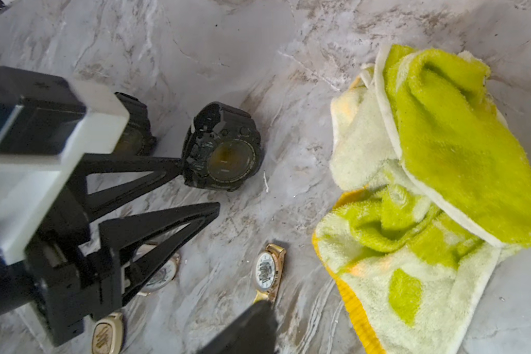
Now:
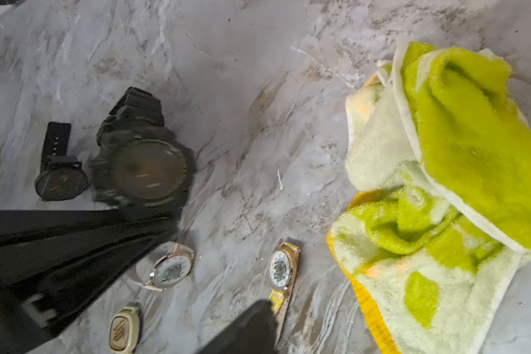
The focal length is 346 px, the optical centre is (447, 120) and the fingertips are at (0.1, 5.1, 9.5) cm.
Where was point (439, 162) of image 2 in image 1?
[418, 160]
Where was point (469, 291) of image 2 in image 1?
[450, 287]
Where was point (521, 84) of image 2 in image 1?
[501, 86]
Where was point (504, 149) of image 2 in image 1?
[482, 147]
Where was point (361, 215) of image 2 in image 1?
[345, 214]
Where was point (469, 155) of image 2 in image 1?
[448, 153]
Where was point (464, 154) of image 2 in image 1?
[443, 151]
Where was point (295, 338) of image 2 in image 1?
[280, 339]
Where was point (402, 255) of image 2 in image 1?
[385, 252]
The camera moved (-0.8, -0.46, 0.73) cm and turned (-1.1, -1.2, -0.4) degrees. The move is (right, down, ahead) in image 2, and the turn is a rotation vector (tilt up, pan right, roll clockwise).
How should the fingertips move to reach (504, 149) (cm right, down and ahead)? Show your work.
In image 1: (482, 147)
Lens distortion: small
Without the rotation = (482, 147) rotated by (1.1, 1.2, 0.4) degrees = (489, 141)
Shift in x = 489 − 504 = -15 px
Pixels from centre = 489 − 447 = 42 px
Depth = (focal length × move right − pixels from centre × move ahead) / shift = (346 × (-0.8) − 42 × 0.73) / (-15) = (-276.8 − 30.66) / (-15) = -307.46 / (-15) = 20.5 cm
Right of the camera = (x − centre x) × depth / focal length = (504 − 447) × 20.5 / 346 = 3.4 cm
Down from the camera = (y − centre y) × depth / focal length = (149 − 120) × 20.5 / 346 = 1.7 cm
Offset = (right, down, depth) − fingertips = (3.4, 1.7, 20.5) − (0.1, 5.1, 9.5) = (3.3, -3.4, 11.0) cm
Between the fingers? no
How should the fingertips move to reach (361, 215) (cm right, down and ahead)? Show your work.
In image 1: (345, 214)
Lens distortion: small
Without the rotation = (345, 214) rotated by (1.1, 1.2, 0.4) degrees = (353, 206)
Shift in y = 206 − 215 = -9 px, too small to triangulate
Estimated depth ≈ 25.5 cm
Right of the camera ≈ -6.3 cm
Down from the camera ≈ 6.5 cm
Offset = (right, down, depth) − fingertips = (-6.3, 6.5, 25.5) − (0.1, 5.1, 9.5) = (-6.4, 1.4, 16.0) cm
Between the fingers? no
